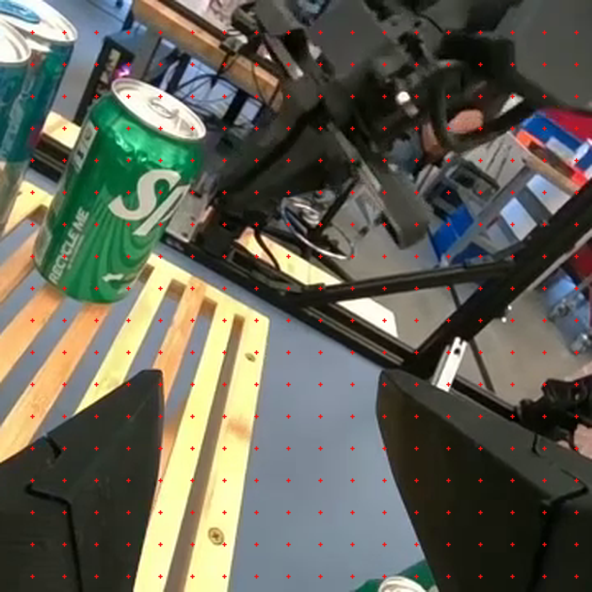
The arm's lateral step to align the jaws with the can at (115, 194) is 64 millimetres left.
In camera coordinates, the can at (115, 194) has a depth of 268 millimetres.
